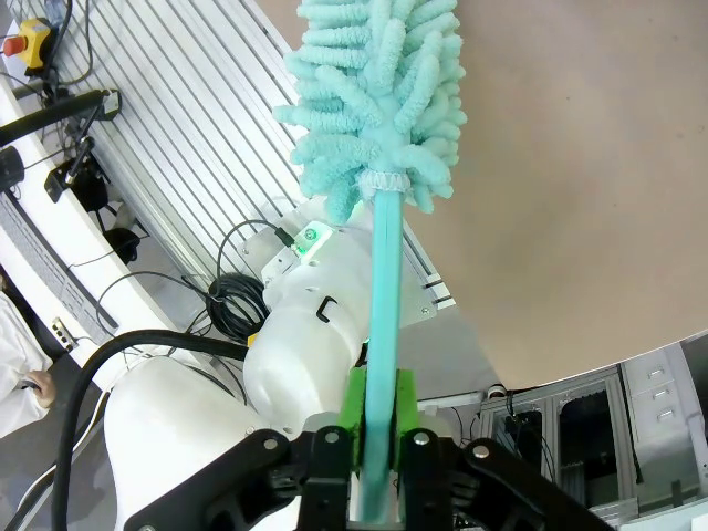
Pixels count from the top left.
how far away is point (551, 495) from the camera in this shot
0.085 m
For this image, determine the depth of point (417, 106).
0.129 m
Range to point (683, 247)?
0.280 m
